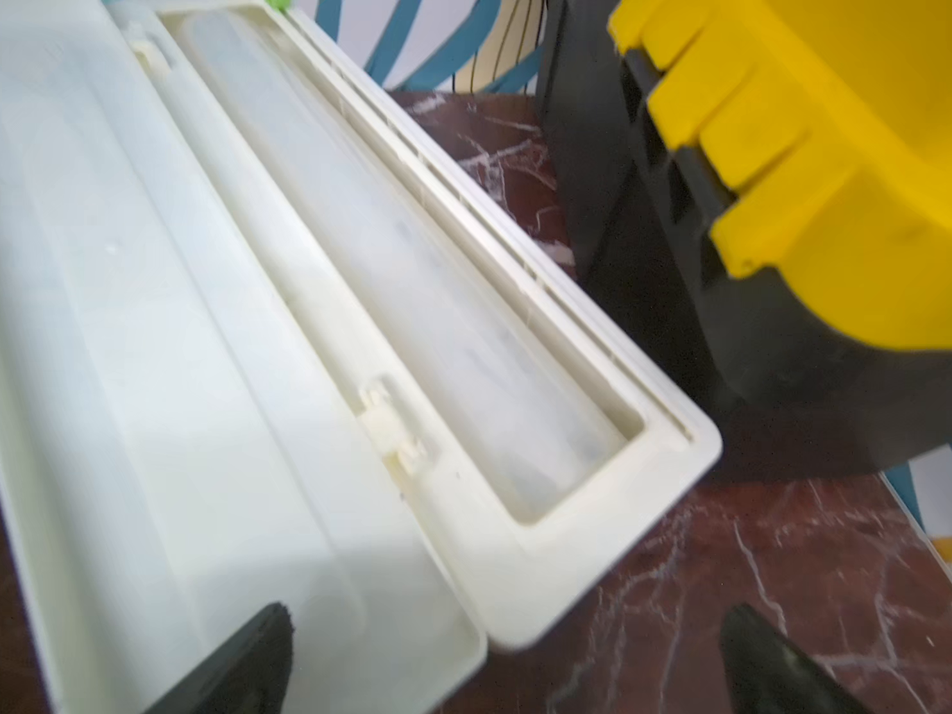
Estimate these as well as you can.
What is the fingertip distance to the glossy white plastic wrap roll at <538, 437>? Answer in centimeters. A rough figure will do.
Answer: 6
